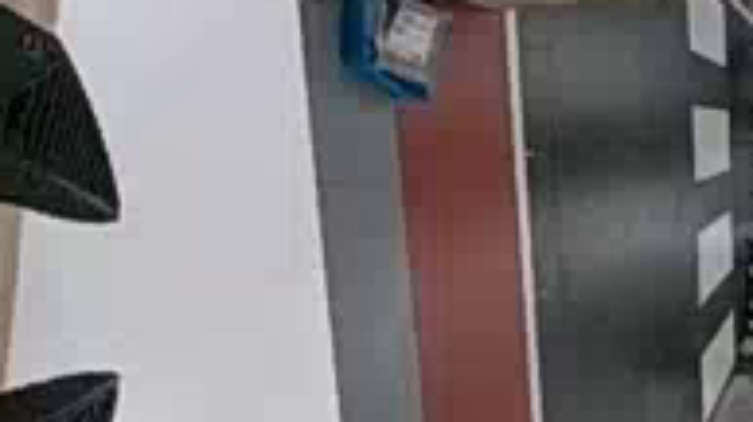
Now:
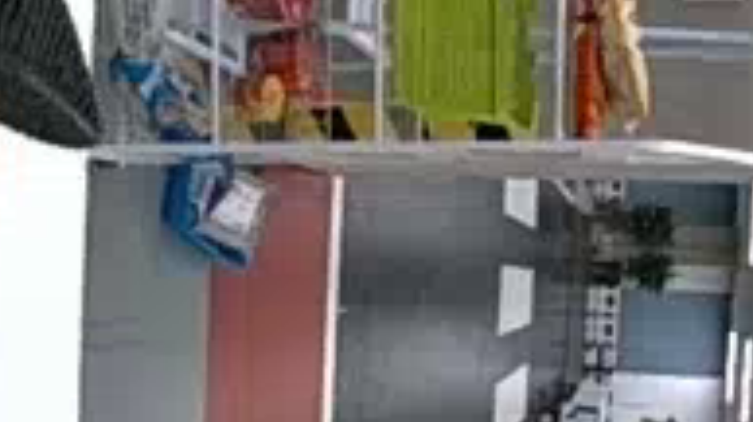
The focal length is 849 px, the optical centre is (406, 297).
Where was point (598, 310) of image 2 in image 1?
out of view
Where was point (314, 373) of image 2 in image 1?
[508, 219]
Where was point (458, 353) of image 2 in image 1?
[654, 201]
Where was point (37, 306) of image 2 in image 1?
out of view
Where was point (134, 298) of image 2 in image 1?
[327, 143]
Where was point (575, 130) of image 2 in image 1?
out of view
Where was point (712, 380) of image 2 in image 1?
out of view
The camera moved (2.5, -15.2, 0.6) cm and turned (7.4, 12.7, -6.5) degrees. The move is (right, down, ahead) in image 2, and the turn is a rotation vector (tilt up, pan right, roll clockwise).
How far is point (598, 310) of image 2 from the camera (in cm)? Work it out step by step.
In image 1: out of view, so can't triangulate
Depth by eye ≈ 1274.7 cm
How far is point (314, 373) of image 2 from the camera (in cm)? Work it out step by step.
In image 1: (508, 219)
Lens distortion: small
With the camera's turn undone = (508, 219) rotated by (-7.4, -12.7, 6.5) degrees = (321, 330)
Parallax in y = 330 − 373 = -43 px
Pixels from centre = 330 − 297 = 33 px
Depth = (focal length × move down − pixels from centre × move ahead) / parallax = (849 × (-15.2) − 33 × 0.6) / (-43) = (-12904.8 − 19.8) / (-43) = -12924.6 / (-43) = 300.6 cm
